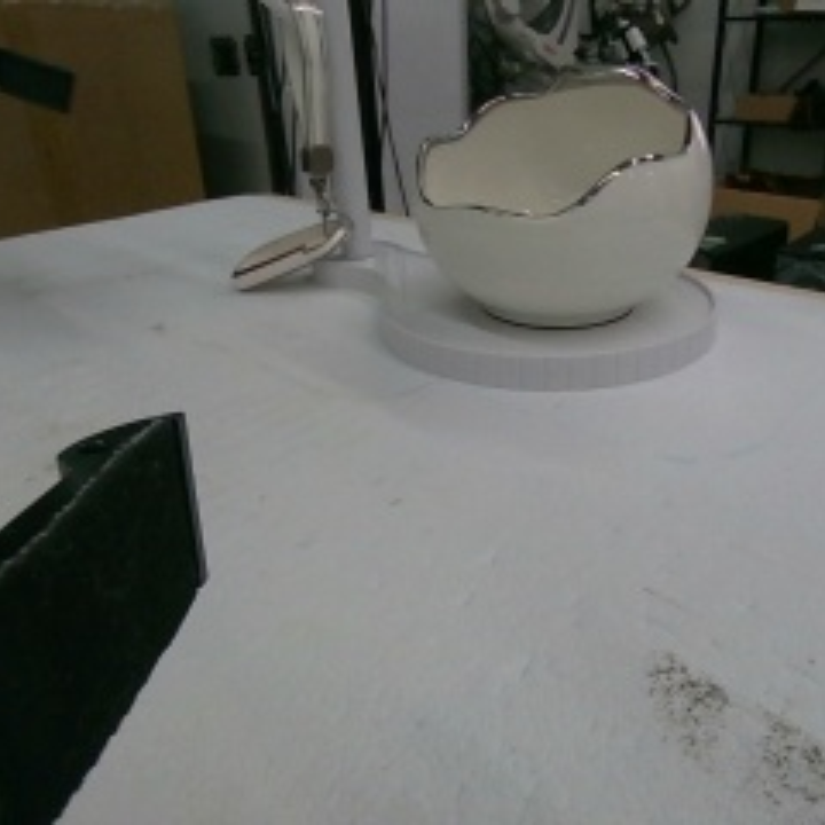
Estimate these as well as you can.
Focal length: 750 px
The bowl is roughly 12.1 centimeters across.
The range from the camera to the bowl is 29.1 centimeters.
